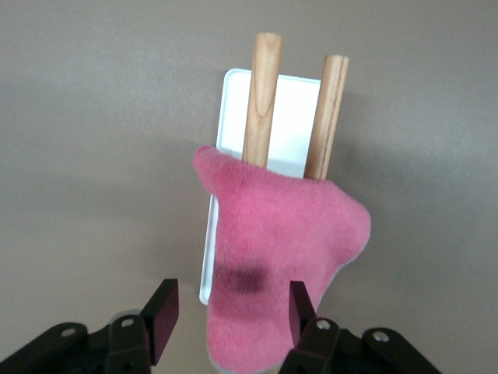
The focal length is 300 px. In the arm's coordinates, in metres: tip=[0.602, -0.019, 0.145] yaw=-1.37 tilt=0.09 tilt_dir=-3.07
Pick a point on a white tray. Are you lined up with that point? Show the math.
White tray: pixel (292, 118)
Going straight down, the gripper lands at: (234, 291)
Gap right in the picture ≈ 0.050 m
Gap up in the picture ≈ 0.106 m
Picture right, in the arm's axes = (cos(yaw), sin(yaw)) = (cos(-1.37), sin(-1.37)) = (0.199, -0.980)
Picture up, in the arm's axes = (-sin(yaw), cos(yaw)) = (0.980, 0.199)
Move = gap right * picture right + gap up * picture up = 0.050 * (0.199, -0.980) + 0.106 * (0.980, 0.199) = (0.114, -0.028) m
Goal = tip + move = (0.602, -0.019) + (0.114, -0.028) = (0.716, -0.047) m
Distance to move = sqrt(0.114^2 + (-0.028)^2) = 0.117 m
Lined up (within 0.02 m)? 0.117 >= 0.02, so no
